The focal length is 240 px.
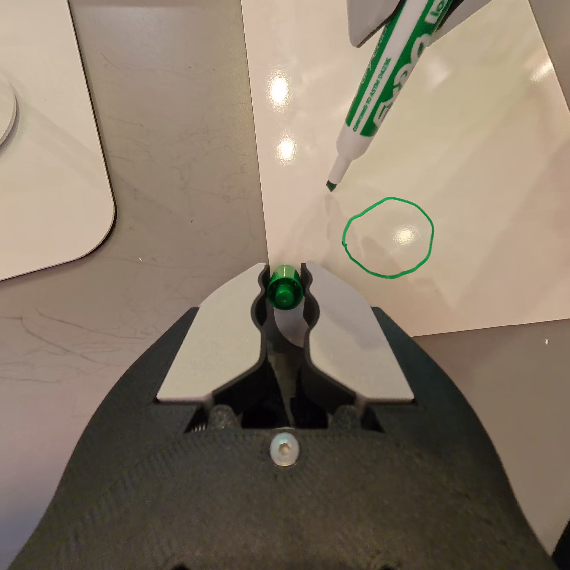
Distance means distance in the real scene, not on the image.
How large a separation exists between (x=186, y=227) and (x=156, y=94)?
101mm

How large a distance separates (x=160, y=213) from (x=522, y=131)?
25.7cm

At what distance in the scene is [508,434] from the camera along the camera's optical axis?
0.444 ft

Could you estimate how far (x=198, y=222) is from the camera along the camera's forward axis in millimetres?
151

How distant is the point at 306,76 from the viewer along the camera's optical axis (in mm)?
172

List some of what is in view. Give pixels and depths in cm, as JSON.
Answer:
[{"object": "green marker cap", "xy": [283, 291], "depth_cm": 11.2}, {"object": "whiteboard", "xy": [462, 129], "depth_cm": 16.9}, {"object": "green circle", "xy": [388, 238], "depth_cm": 15.3}, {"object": "grey table", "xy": [179, 154], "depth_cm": 15.8}]

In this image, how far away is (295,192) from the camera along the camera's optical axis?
156 millimetres

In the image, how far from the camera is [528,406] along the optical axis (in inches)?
5.44

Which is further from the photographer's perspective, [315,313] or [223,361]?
[315,313]

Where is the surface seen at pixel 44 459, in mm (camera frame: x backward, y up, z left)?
(-124, -90, 124)

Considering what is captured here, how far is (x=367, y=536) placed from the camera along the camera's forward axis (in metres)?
0.039

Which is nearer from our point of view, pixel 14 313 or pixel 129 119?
pixel 14 313

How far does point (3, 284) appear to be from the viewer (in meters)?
0.138

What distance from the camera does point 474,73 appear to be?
0.582ft

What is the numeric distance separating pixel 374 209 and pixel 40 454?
0.764ft

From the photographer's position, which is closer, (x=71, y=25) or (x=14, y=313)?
(x=14, y=313)

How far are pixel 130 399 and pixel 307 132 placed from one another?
7.01 inches

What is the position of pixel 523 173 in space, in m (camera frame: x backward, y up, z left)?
(-0.164, 0.077, -0.164)
